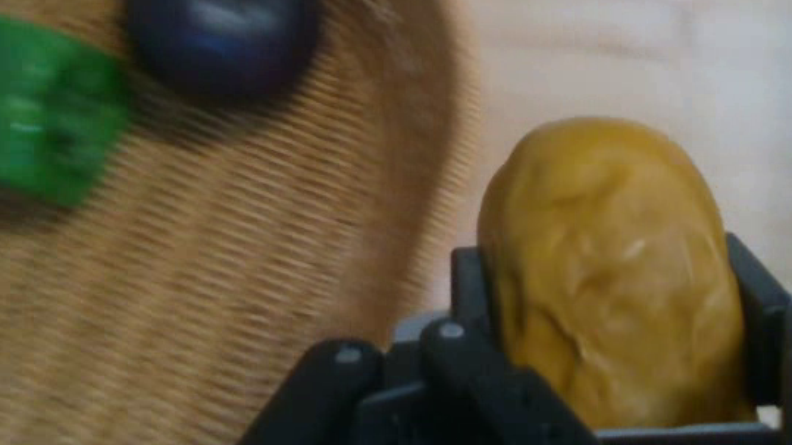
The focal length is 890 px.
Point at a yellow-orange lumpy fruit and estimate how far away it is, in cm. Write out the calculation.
Pixel: (609, 265)
Opposite edges: (496, 309), (726, 253)
Size in pixels = sqrt((726 - 496)^2 + (309 - 253)^2) = 237 px
Real size: about 4.2 cm
Depth = focal length * real size / size in pixels = 890 * 4.2 / 237 = 15.8 cm
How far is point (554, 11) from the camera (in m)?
0.39
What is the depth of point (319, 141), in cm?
38.0
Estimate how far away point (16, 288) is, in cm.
36.8
